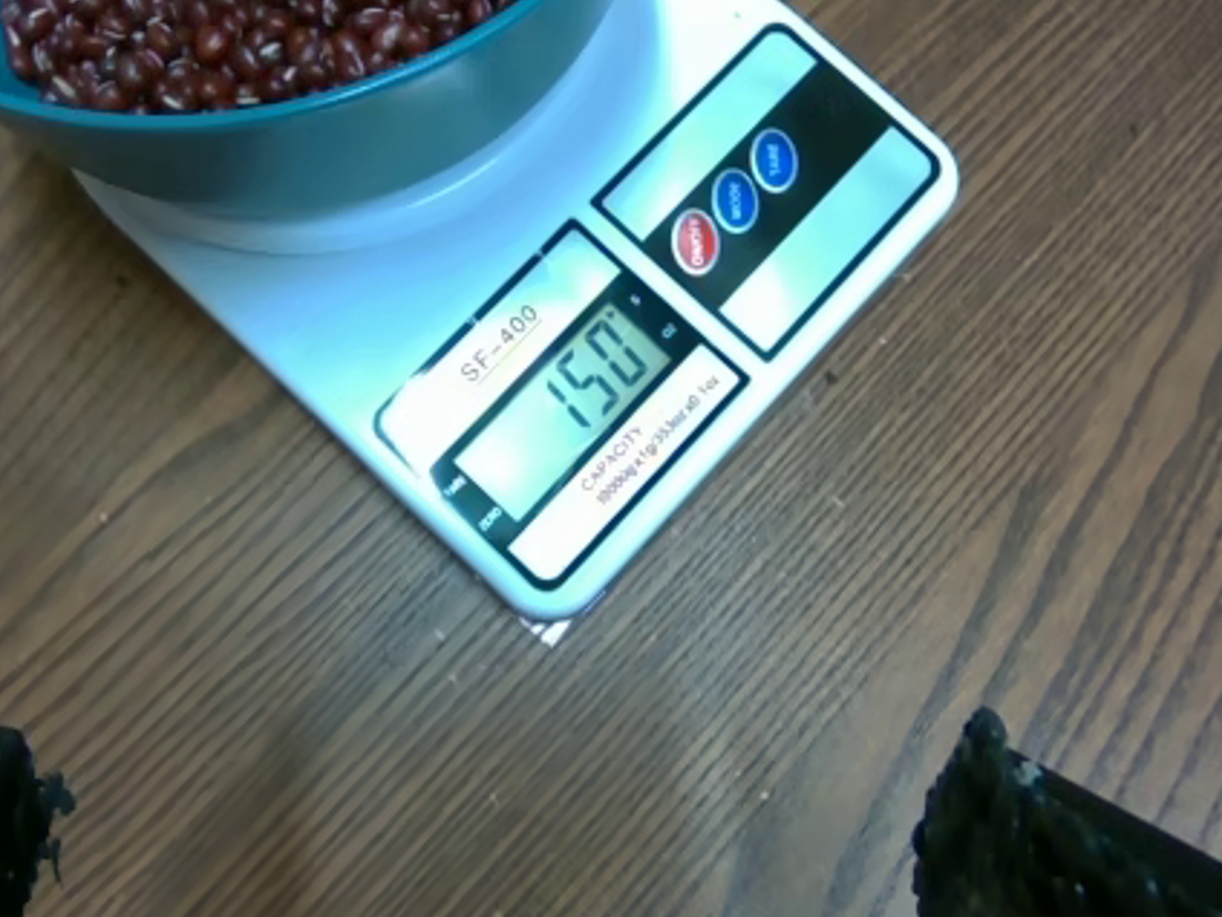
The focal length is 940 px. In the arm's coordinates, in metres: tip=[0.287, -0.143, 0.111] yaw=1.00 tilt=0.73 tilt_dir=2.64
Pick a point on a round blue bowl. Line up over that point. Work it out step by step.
Round blue bowl: at (304, 157)
Where the gripper would land: (531, 744)
Gap right in the picture ≈ -0.034 m
Gap up in the picture ≈ 0.096 m
Picture right, in the arm's axes = (cos(yaw), sin(yaw)) = (cos(1.00), sin(1.00)) = (0.540, 0.841)
Picture up, in the arm's axes = (-sin(yaw), cos(yaw)) = (-0.841, 0.540)
Move = gap right · picture right + gap up · picture up = -0.034 · (0.540, 0.841) + 0.096 · (-0.841, 0.540) = (-0.099, 0.023) m
Target = tip + move = (0.287, -0.143) + (-0.099, 0.023) = (0.188, -0.120) m
Distance to move = √((-0.099)² + 0.023²) = 0.102 m
Lined up before the move (within 0.02 m)? 0.102 ≥ 0.02, so no
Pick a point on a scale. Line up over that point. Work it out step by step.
Scale: at (540, 324)
Where the gripper would land: (531, 744)
Gap right in the picture ≈ 0.004 m
Gap up in the picture ≈ 0.093 m
Picture right, in the arm's axes = (cos(yaw), sin(yaw)) = (cos(1.00), sin(1.00)) = (0.540, 0.841)
Picture up, in the arm's axes = (-sin(yaw), cos(yaw)) = (-0.841, 0.540)
Move = gap right · picture right + gap up · picture up = 0.004 · (0.540, 0.841) + 0.093 · (-0.841, 0.540) = (-0.076, 0.054) m
Target = tip + move = (0.287, -0.143) + (-0.076, 0.054) = (0.211, -0.089) m
Distance to move = √((-0.076)² + 0.054²) = 0.093 m
Lined up before the move (within 0.02 m)? 0.093 ≥ 0.02, so no
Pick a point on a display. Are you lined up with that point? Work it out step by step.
Display: at (603, 364)
Where the gripper would land: (531, 744)
Gap right in the picture ≈ 0.018 m
Gap up in the picture ≈ 0.083 m
Picture right, in the arm's axes = (cos(yaw), sin(yaw)) = (cos(1.00), sin(1.00)) = (0.540, 0.841)
Picture up, in the arm's axes = (-sin(yaw), cos(yaw)) = (-0.841, 0.540)
Move = gap right · picture right + gap up · picture up = 0.018 · (0.540, 0.841) + 0.083 · (-0.841, 0.540) = (-0.060, 0.060) m
Target = tip + move = (0.287, -0.143) + (-0.060, 0.060) = (0.227, -0.083) m
Distance to move = √((-0.060)² + 0.060²) = 0.085 m
Lined up (within 0.02 m)? 0.085 ≥ 0.02, so no
